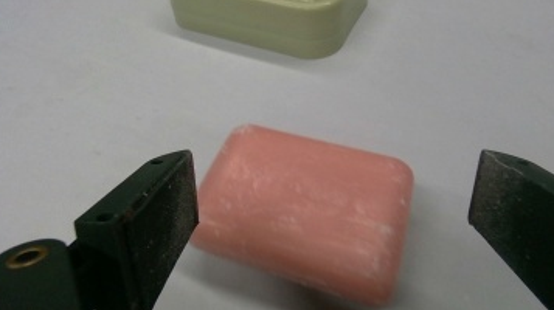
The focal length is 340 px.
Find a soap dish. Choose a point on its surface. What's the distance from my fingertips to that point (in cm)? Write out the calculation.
Where the fingertips would meet: at (331, 174), depth ~ 11.2 cm
Soap dish: at (287, 11), depth ~ 18.8 cm
Ahead = object depth - fingertip depth = 18.8 - 11.2 = 7.6 cm
Right of the fingertips ~ -1.8 cm
Down from the fingertips ~ -8.7 cm
Straight-line distance = sqrt(ahead**2 + right**2 + down**2) = sqrt(7.6**2 + (-1.8)**2 + (-8.7)**2) = 11.7 cm
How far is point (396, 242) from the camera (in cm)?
11.4
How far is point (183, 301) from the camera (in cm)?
12.9
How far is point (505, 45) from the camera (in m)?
0.21
